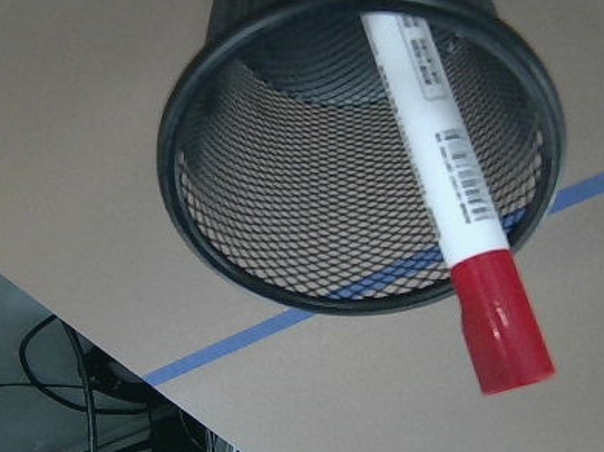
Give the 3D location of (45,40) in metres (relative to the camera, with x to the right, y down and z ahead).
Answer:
(-0.092, -0.067, 0.259)

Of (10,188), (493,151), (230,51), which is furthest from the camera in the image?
(10,188)

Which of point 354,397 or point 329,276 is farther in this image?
point 354,397

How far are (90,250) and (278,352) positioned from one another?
0.111m

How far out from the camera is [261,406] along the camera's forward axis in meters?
0.403

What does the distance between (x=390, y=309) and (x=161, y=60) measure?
5.11 inches

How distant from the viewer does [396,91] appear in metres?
0.158

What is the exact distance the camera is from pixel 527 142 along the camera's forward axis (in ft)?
0.563

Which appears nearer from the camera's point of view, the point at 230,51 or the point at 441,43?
the point at 230,51

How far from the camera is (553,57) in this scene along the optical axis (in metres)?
0.260

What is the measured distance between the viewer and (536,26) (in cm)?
25.3

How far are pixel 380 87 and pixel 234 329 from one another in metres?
0.158

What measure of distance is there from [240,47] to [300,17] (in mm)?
13

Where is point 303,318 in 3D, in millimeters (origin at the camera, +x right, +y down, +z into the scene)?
(1, 46, 355)

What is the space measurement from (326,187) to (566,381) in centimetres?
23.0

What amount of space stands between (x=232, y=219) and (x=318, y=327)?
0.167 metres

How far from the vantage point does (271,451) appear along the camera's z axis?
1.424ft

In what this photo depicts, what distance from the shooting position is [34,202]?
0.310 meters

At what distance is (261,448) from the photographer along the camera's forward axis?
431mm

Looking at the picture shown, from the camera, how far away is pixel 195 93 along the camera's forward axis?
0.151 metres

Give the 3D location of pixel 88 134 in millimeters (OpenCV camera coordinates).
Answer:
(-85, -36, 286)

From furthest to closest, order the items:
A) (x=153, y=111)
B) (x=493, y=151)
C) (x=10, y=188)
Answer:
(x=10, y=188) > (x=153, y=111) > (x=493, y=151)

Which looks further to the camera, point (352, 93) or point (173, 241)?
point (173, 241)
